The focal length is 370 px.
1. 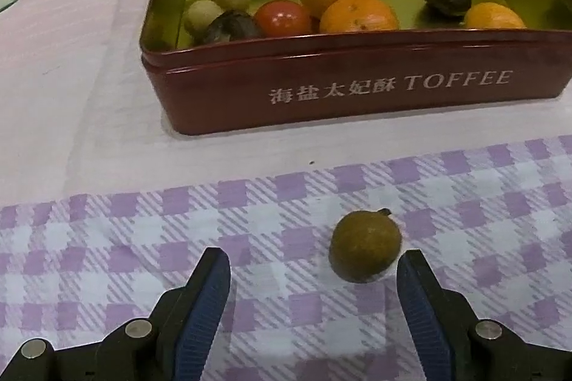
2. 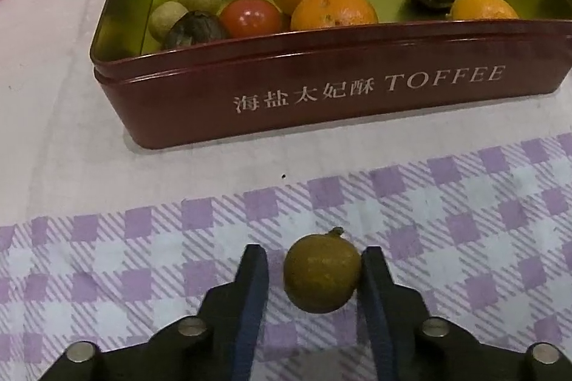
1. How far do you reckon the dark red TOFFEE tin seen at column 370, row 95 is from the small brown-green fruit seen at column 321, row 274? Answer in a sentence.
The dark red TOFFEE tin seen at column 370, row 95 and the small brown-green fruit seen at column 321, row 274 are 7.9 centimetres apart.
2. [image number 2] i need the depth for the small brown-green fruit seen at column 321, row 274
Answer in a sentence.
The camera sees the small brown-green fruit seen at column 321, row 274 at a depth of 10.8 centimetres.
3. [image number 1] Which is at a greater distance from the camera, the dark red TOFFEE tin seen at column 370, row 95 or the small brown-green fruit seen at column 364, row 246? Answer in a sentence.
From the camera's viewpoint, the farther of the dark red TOFFEE tin seen at column 370, row 95 and the small brown-green fruit seen at column 364, row 246 is the dark red TOFFEE tin.
